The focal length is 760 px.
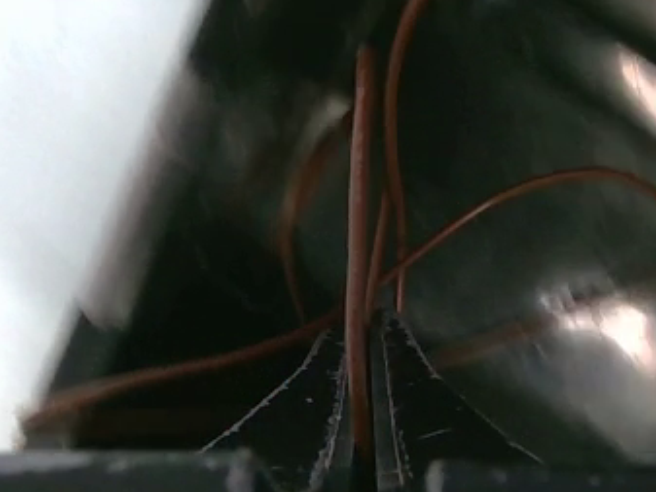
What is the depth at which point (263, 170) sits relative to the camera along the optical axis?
19.4 cm

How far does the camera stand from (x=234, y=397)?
0.216 meters

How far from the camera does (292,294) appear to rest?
203 millimetres

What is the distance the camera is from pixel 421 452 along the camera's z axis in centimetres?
8.1

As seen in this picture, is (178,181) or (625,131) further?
(178,181)

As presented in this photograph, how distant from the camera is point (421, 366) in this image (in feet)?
0.366

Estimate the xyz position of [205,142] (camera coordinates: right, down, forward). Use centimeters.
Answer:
(-3.1, -2.6, 19.7)

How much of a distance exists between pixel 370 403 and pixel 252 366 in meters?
0.119

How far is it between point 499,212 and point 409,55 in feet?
0.142

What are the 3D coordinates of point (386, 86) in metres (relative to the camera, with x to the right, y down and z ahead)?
(0.014, -0.038, 0.179)

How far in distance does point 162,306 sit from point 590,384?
0.383 feet

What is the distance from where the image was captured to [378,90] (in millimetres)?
180

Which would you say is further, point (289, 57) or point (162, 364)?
point (162, 364)

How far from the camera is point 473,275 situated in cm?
18.9

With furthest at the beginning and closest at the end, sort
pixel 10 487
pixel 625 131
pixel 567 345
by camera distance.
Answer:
pixel 567 345
pixel 625 131
pixel 10 487

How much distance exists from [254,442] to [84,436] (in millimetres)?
164

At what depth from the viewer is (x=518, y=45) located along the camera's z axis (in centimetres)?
16.9

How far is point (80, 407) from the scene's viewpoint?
0.231 metres

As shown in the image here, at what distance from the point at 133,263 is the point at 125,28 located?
63 mm

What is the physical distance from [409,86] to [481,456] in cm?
11.5

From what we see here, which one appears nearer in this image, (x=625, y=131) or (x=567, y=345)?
(x=625, y=131)

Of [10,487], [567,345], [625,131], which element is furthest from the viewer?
[567,345]

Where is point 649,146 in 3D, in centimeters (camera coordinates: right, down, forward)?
(7.3, -2.3, 16.8)
